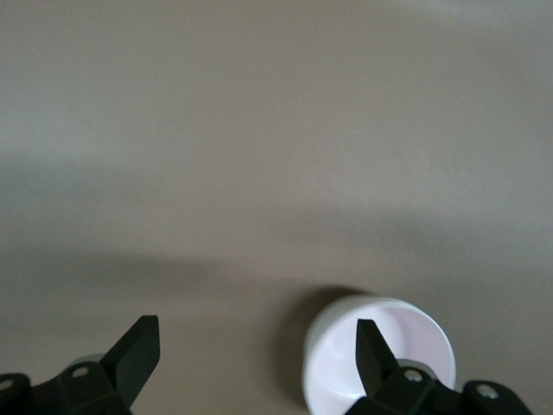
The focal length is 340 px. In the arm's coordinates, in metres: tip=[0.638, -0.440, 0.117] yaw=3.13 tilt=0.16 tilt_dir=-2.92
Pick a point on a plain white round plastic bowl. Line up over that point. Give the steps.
Plain white round plastic bowl: pixel (333, 386)
Spot straight below the gripper: (246, 280)
Offset right in the image ~ 0.068 m
Offset up in the image ~ -0.091 m
Image right, in the arm's axes = (cos(yaw), sin(yaw)) = (cos(3.13), sin(3.13)) = (-1.000, 0.012)
Image up, in the arm's axes = (-sin(yaw), cos(yaw)) = (-0.012, -1.000)
Move = offset right * image right + offset up * image up = 0.068 * (-1.000, 0.012) + (-0.091) * (-0.012, -1.000) = (-0.067, 0.092) m
Target = tip + move = (0.638, -0.440) + (-0.067, 0.092) = (0.571, -0.348) m
Distance to move = sqrt((-0.067)**2 + 0.092**2) = 0.114 m
Lined up to begin with (within 0.02 m)? 0.114 >= 0.02, so no
